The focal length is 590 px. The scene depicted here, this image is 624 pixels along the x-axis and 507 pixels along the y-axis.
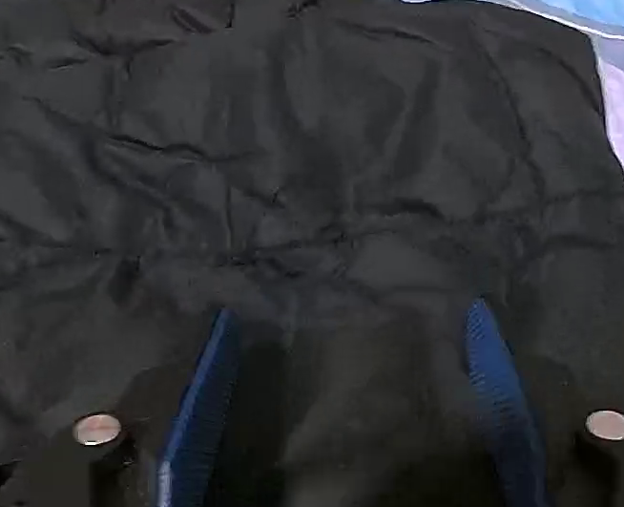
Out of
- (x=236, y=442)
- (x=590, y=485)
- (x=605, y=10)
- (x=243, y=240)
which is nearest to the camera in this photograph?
(x=590, y=485)

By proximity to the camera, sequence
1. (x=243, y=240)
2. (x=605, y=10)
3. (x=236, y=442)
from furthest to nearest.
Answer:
(x=605, y=10) > (x=243, y=240) > (x=236, y=442)

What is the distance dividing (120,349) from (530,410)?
0.099m

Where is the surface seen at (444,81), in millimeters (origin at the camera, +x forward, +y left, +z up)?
(156, -37, 48)

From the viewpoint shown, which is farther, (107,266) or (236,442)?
(107,266)

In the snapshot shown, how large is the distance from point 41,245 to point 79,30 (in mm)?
95

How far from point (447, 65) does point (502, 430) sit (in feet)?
0.353

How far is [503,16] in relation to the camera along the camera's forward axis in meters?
0.164

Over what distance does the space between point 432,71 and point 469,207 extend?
4.4cm

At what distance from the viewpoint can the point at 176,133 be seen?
0.167 metres

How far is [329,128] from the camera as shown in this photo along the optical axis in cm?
15.6

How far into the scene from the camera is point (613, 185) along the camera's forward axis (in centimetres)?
13.6

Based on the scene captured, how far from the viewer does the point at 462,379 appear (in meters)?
0.129

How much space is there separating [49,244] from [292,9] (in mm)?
112

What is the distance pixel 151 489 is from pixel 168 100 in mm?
128

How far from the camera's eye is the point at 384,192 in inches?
5.78

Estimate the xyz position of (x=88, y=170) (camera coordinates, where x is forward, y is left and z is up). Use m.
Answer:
(0.172, 0.070, 0.024)

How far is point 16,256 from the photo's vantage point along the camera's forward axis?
161 mm

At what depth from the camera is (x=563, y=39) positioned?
0.160m

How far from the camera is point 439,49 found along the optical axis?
0.161 metres

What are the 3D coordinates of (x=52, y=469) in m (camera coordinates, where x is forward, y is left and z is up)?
(0.071, 0.035, -0.030)

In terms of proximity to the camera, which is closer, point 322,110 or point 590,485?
point 590,485
